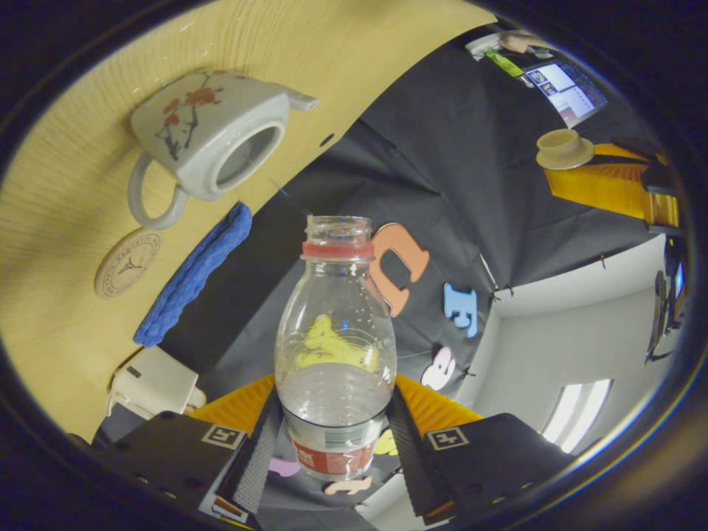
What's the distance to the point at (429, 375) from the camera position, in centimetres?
95.9cm
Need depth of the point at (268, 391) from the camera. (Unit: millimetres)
106mm
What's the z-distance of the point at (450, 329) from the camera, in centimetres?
110.6cm
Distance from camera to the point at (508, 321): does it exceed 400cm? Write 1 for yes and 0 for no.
0
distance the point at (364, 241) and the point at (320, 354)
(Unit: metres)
0.060m
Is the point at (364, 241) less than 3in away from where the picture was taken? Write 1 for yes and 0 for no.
0
